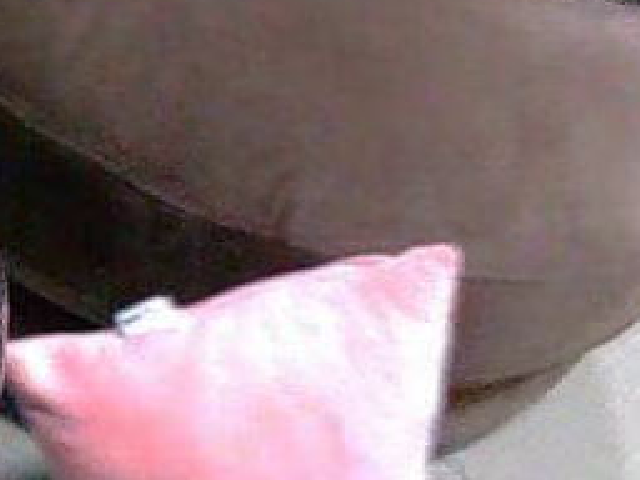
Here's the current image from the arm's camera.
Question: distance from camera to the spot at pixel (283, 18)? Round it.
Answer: Measured from the camera, the spot at pixel (283, 18) is 27 in away.

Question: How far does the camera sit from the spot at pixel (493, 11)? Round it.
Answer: The spot at pixel (493, 11) has a depth from the camera of 30 in.

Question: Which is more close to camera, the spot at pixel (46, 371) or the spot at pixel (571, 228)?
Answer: Comparing the spot at pixel (46, 371) with the spot at pixel (571, 228), the nearer to the camera is the spot at pixel (46, 371).

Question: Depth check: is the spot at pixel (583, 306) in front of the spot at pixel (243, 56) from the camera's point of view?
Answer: no

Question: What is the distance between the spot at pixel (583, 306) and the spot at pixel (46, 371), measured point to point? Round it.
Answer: The Euclidean distance from the spot at pixel (583, 306) to the spot at pixel (46, 371) measures 16 in.

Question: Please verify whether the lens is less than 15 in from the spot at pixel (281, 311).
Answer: no

